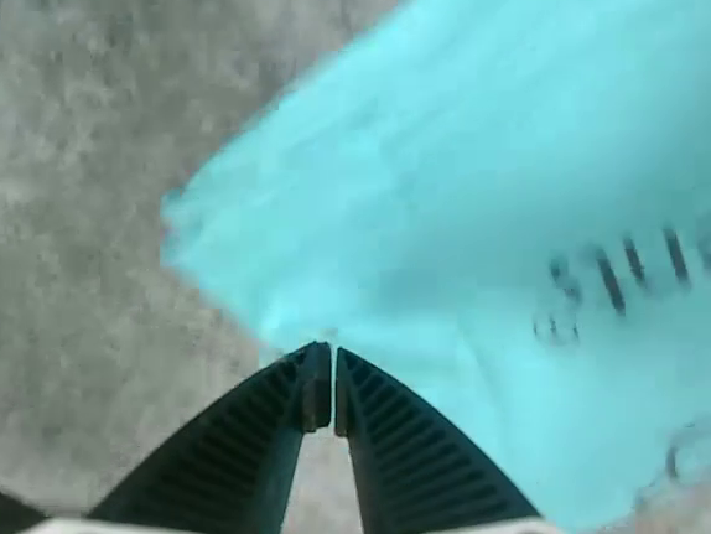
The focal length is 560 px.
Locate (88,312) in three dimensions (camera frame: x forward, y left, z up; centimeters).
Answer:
(18.6, 8.7, -1.5)

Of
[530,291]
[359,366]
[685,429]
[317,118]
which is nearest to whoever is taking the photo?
[359,366]

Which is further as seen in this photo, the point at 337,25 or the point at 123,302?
the point at 123,302

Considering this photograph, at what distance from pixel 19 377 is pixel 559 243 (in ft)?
0.623

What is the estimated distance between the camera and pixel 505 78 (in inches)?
5.41

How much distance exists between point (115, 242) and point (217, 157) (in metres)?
0.044

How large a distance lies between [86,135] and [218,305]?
6.2 cm

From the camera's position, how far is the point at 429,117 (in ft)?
0.472

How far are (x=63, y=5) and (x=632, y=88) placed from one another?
14.0 centimetres

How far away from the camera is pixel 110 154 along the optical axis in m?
0.156

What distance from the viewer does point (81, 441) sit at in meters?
0.220

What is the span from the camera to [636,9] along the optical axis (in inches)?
5.01

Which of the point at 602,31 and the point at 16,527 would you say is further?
the point at 16,527

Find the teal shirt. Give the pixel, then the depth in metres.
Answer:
(481, 181), 0.152 metres

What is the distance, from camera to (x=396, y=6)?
0.431ft

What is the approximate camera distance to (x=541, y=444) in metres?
0.200

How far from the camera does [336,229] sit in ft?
0.535

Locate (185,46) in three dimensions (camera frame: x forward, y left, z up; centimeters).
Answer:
(14.0, 4.2, 5.4)
